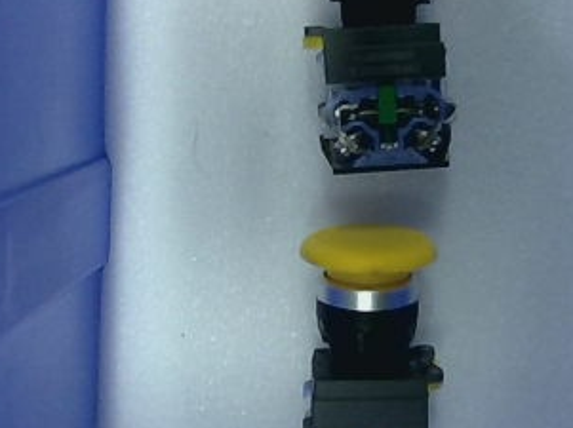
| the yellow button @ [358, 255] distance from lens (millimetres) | 242 |
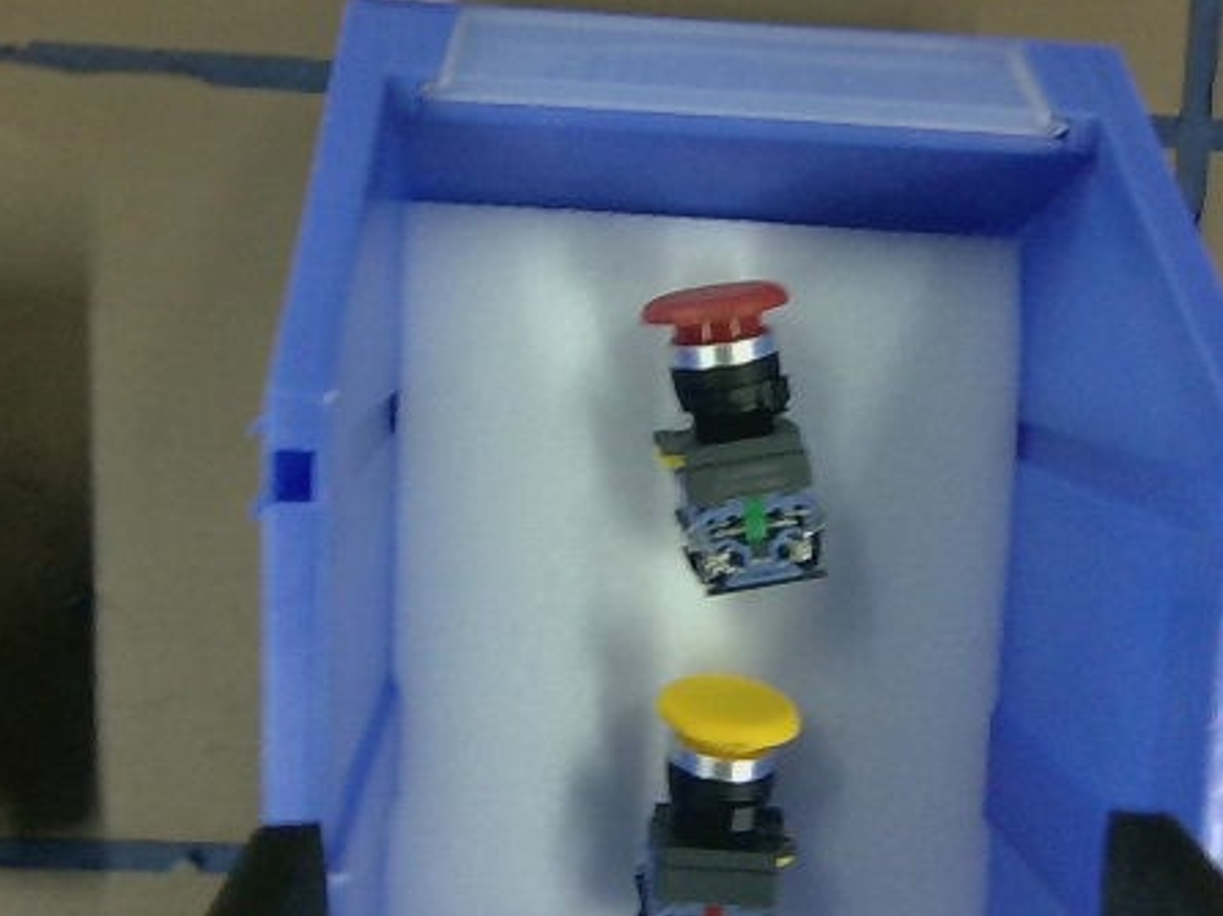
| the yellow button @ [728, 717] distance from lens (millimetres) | 341 |
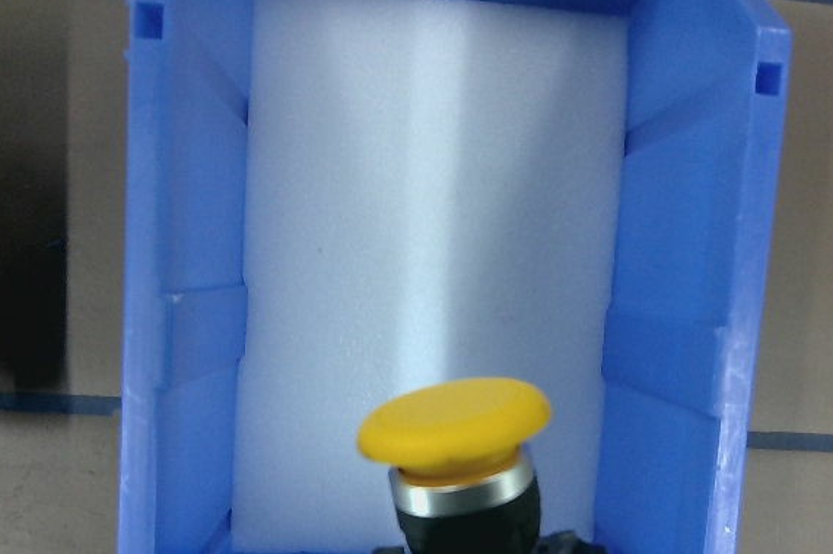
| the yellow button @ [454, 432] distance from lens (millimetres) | 138 |
